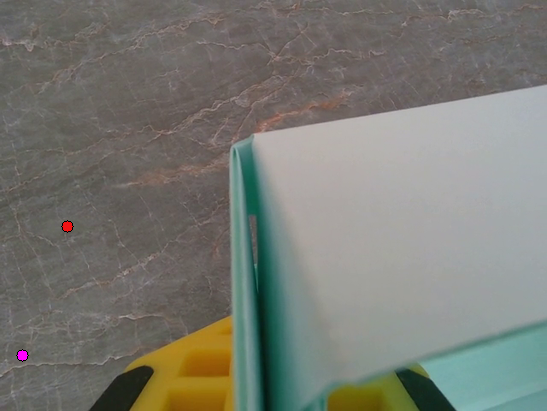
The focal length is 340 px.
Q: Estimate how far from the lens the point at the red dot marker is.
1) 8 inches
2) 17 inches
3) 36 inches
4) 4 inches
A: 1) 8 inches
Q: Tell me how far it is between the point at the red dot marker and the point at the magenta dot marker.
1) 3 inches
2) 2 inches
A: 1) 3 inches
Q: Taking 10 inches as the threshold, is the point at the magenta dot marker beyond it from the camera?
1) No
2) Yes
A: 1) No
